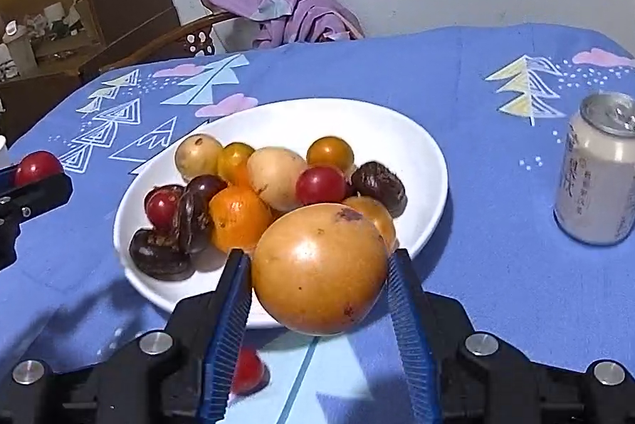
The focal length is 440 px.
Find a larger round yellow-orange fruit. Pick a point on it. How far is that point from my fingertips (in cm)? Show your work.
Where the fingertips would meet: at (325, 272), depth ≈ 12.9 cm
Larger round yellow-orange fruit: at (319, 278), depth ≈ 11.0 cm
Forward = object depth - fingertip depth = 11.0 - 12.9 = -1.9 cm
Right of the fingertips ≈ -0.2 cm
Down from the fingertips ≈ -0.4 cm
Total distance = √(forward² + right² + down²) = √((-1.9)² + (-0.2)² + (-0.4)²) = 2.0 cm
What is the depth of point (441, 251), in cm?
28.7
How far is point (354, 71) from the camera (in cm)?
53.4
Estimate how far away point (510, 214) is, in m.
0.30
